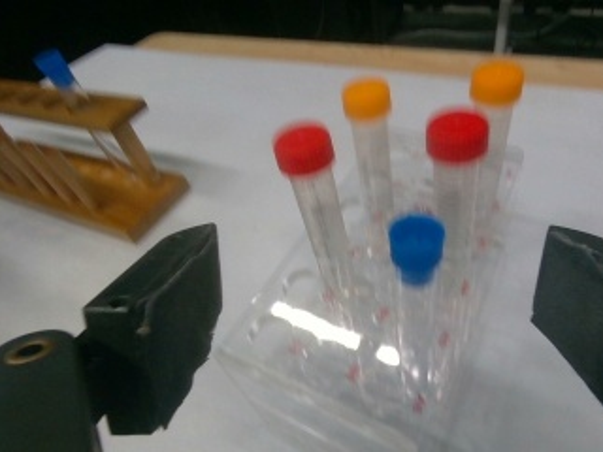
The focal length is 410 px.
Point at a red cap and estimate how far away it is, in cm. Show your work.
Location: (302, 144)
Edges: (274, 148), (332, 148)
Size in the image = 332 - 274 = 58 px
Actual size ~ 2.0 cm
Depth = focal length * actual size / size in the image = 410 * 2.0 / 58 = 14.1 cm
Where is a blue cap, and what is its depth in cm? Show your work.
Location: (415, 230)
Edges: (416, 215), (416, 285)
Size in the image = 285 - 215 = 70 px
Actual size ~ 2.1 cm
Depth = focal length * actual size / size in the image = 410 * 2.1 / 70 = 12.3 cm
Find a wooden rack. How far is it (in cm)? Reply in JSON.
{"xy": [112, 193], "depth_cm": 33.4}
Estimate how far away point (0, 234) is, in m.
0.343
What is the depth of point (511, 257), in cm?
24.8
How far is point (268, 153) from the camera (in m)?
0.366
